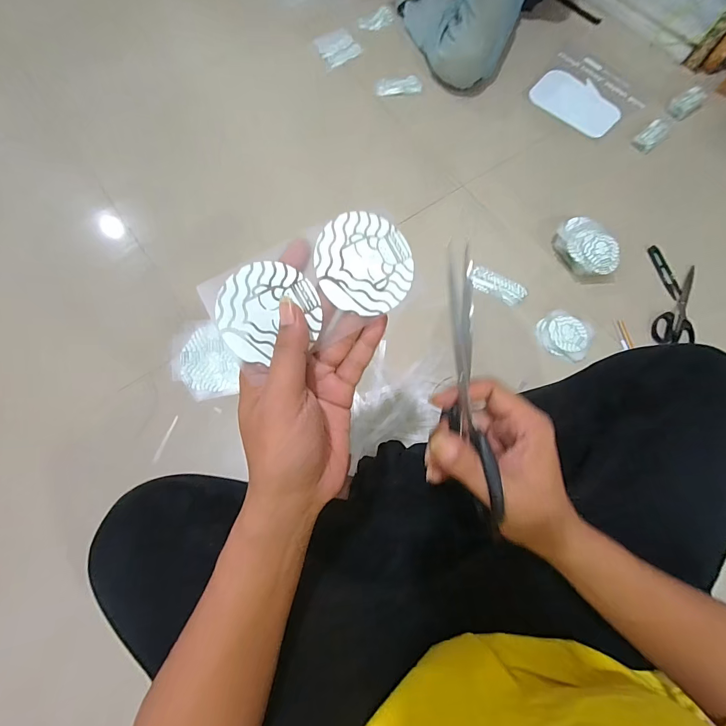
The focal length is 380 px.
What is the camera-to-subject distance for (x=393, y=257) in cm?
25.9

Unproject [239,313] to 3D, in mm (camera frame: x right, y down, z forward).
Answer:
(-80, -32, 245)

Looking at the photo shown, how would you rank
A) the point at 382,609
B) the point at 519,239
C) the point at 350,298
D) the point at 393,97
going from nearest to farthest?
1. the point at 350,298
2. the point at 382,609
3. the point at 519,239
4. the point at 393,97

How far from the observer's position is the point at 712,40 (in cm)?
88.5

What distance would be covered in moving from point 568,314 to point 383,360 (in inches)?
14.24

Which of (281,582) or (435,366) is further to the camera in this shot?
(435,366)

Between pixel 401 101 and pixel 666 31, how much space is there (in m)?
0.67

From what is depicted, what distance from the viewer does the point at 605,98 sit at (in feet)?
2.94

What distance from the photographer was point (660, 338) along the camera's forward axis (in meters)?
0.69

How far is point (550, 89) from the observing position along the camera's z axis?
89.3 cm

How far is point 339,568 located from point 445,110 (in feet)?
3.08

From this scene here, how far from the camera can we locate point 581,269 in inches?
27.96

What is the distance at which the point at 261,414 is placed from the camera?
23.0cm

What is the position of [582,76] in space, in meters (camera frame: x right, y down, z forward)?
(0.528, -0.690, 0.912)

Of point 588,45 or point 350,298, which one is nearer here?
point 350,298

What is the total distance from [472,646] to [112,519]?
0.36 metres

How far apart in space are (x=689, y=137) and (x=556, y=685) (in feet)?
3.82

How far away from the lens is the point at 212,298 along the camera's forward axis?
0.24 meters

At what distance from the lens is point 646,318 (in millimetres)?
704

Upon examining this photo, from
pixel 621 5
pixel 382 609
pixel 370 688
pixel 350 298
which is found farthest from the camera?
pixel 621 5

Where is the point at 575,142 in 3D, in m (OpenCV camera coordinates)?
(0.500, -0.518, 0.891)

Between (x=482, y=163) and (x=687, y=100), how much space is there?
0.53 meters

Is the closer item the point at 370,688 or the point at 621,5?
the point at 370,688
